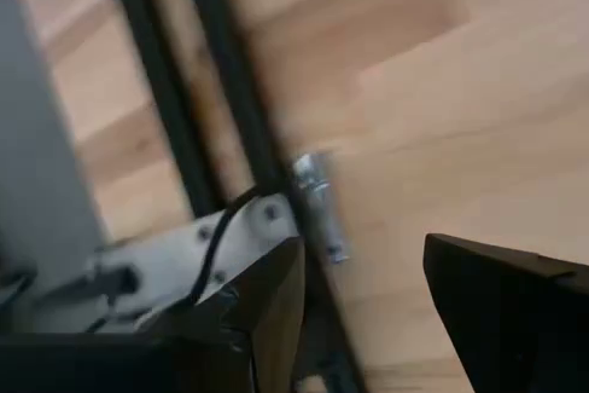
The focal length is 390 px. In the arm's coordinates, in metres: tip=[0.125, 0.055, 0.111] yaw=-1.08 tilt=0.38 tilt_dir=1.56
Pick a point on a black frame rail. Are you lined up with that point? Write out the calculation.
Black frame rail: at (241, 122)
Going straight down, the gripper lands at: (417, 185)
Gap right in the picture ~ -0.105 m
Gap up in the picture ~ 0.035 m
Picture right, in the arm's axes = (cos(yaw), sin(yaw)) = (cos(-1.08), sin(-1.08)) = (0.471, -0.882)
Picture up, in the arm's axes = (-sin(yaw), cos(yaw)) = (0.882, 0.471)
Move = gap right * picture right + gap up * picture up = -0.105 * (0.471, -0.882) + 0.035 * (0.882, 0.471) = (-0.019, 0.109) m
Goal = tip + move = (0.125, 0.055) + (-0.019, 0.109) = (0.106, 0.164) m
Distance to move = sqrt((-0.019)**2 + 0.109**2) = 0.111 m
Lined up (within 0.02 m)? 0.111 >= 0.02, so no
